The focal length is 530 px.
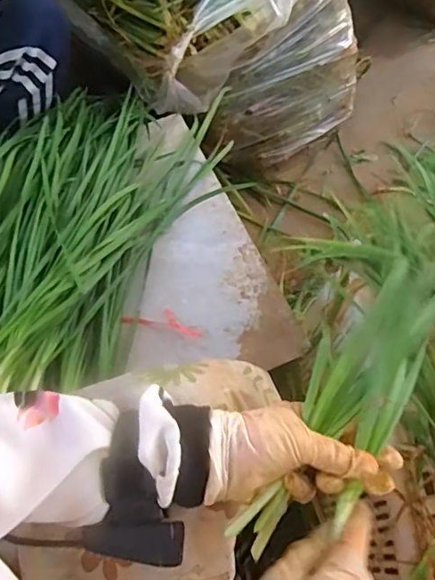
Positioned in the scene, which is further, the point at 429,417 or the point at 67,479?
the point at 429,417

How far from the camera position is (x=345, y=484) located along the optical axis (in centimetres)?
38.0

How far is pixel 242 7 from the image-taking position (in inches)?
27.49

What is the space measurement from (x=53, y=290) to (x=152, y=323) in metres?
0.123

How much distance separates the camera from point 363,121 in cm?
111.2

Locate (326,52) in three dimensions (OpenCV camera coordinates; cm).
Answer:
(18.0, -40.2, 89.8)

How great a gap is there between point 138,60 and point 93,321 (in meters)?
0.381

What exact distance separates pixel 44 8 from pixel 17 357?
422 mm

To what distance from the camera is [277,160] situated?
41.30 inches

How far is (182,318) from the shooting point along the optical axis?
622mm

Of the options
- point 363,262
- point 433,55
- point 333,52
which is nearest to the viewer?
point 363,262

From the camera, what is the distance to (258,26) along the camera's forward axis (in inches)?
28.13

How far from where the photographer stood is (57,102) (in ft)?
2.391

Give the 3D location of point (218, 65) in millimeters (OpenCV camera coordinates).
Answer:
(-1, -319, 746)

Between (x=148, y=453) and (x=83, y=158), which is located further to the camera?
(x=83, y=158)

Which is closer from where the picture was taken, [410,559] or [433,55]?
[410,559]

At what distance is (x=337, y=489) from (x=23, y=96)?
0.610m

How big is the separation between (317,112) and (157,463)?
0.813 m

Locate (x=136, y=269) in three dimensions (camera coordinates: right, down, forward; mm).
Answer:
(-99, -25, 629)

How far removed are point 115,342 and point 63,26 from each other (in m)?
0.404

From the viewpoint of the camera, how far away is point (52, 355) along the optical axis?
1.777 ft

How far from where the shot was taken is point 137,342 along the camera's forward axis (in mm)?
608

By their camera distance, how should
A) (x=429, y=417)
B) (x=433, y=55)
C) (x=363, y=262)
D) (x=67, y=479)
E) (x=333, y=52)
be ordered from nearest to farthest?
(x=67, y=479) < (x=429, y=417) < (x=363, y=262) < (x=333, y=52) < (x=433, y=55)
